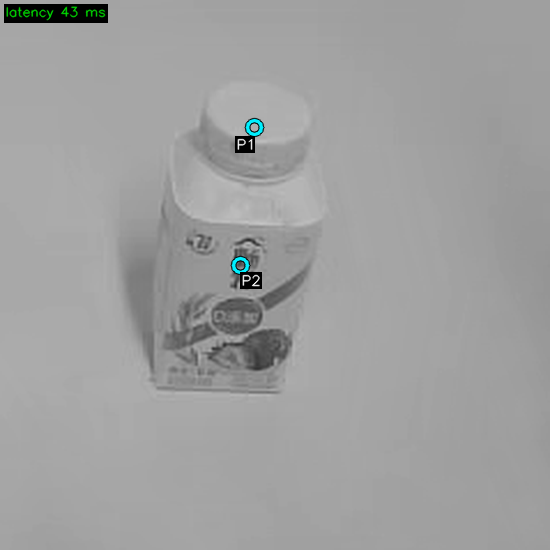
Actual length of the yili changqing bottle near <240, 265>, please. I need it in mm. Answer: Best guess, 124 mm.
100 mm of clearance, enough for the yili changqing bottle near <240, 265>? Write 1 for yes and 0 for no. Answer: 1
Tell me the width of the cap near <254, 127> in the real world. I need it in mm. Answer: 39 mm, roughly.
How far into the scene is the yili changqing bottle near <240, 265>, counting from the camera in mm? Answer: 414 mm.
